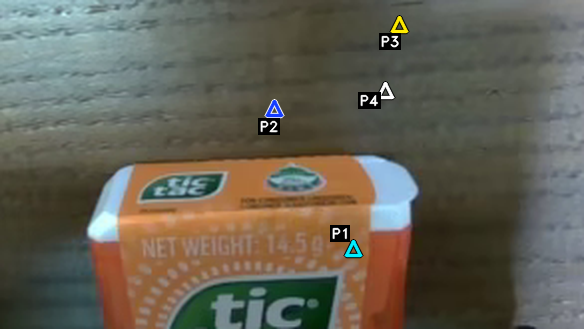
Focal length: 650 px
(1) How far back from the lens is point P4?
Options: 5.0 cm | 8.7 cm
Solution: 8.7 cm
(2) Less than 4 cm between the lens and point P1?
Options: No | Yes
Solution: No
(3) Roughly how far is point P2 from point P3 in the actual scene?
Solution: 1.9 cm.
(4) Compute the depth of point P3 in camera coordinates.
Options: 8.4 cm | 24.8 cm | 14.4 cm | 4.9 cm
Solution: 8.4 cm
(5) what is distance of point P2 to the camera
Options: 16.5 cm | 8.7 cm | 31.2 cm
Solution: 8.7 cm
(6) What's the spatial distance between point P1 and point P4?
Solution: 2.2 cm.
